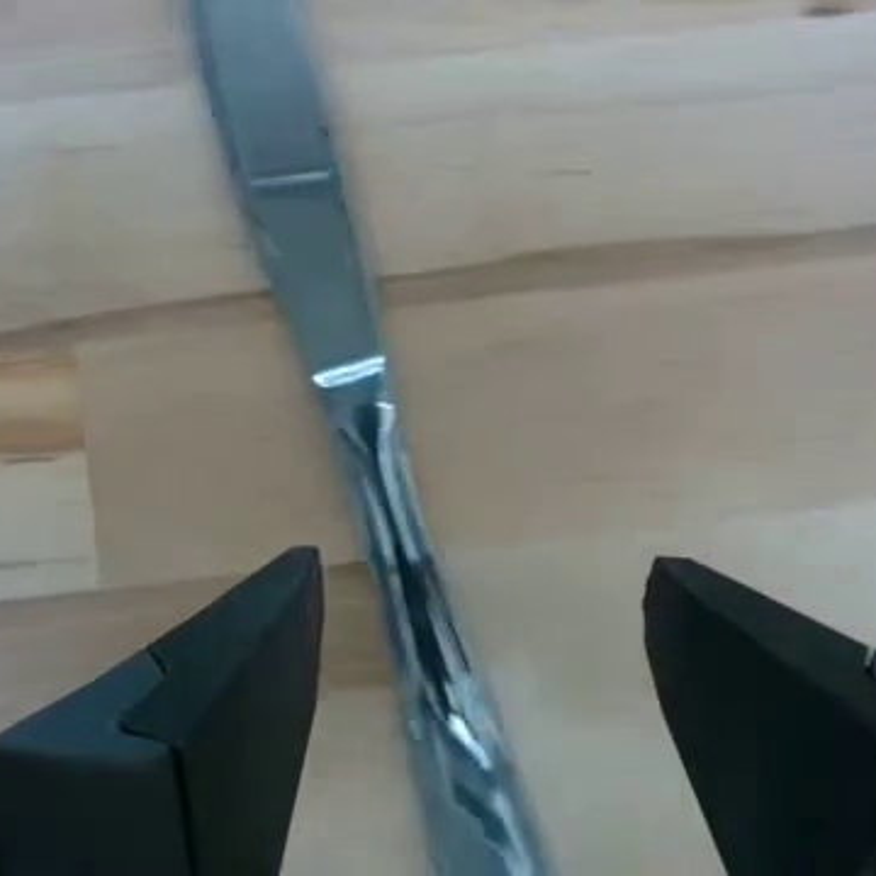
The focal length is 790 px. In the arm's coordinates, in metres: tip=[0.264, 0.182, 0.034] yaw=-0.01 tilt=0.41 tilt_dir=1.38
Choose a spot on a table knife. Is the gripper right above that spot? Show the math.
Table knife: pixel (334, 341)
Going straight down, the gripper lands at: (457, 562)
Gap right in the image ≈ -0.021 m
Gap up in the image ≈ 0.039 m
Image right, in the arm's axes = (cos(yaw), sin(yaw)) = (cos(-0.01), sin(-0.01)) = (1.000, -0.010)
Image up, in the arm's axes = (-sin(yaw), cos(yaw)) = (0.010, 1.000)
Move = gap right × image right + gap up × image up = -0.021 × (1.000, -0.010) + 0.039 × (0.010, 1.000) = (-0.021, 0.039) m
Goal = tip + move = (0.264, 0.182) + (-0.021, 0.039) = (0.243, 0.221) m
Distance to move = √((-0.021)² + 0.039²) = 0.044 m
Lined up (within 0.02 m)? 0.044 ≥ 0.02, so no
